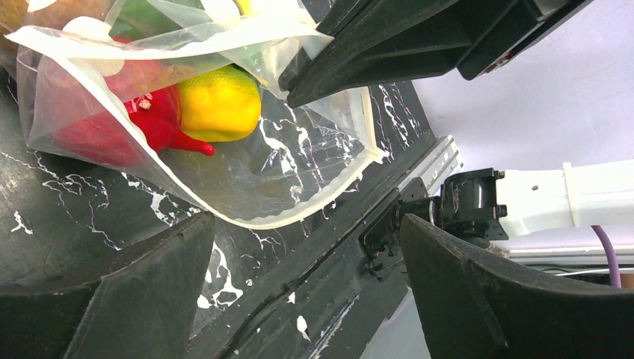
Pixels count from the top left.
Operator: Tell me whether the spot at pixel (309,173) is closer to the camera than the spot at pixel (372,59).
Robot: no
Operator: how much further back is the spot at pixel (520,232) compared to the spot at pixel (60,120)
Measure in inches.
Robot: 7.5 inches.
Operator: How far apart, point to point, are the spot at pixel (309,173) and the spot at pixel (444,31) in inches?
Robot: Approximately 10.2 inches.
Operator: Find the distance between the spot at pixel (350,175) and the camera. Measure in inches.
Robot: About 9.3 inches.
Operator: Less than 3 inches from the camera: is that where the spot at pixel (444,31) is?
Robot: no
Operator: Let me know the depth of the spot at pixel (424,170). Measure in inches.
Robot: It's about 22.8 inches away.
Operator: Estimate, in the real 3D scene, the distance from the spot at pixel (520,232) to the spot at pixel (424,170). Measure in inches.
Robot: 9.5 inches
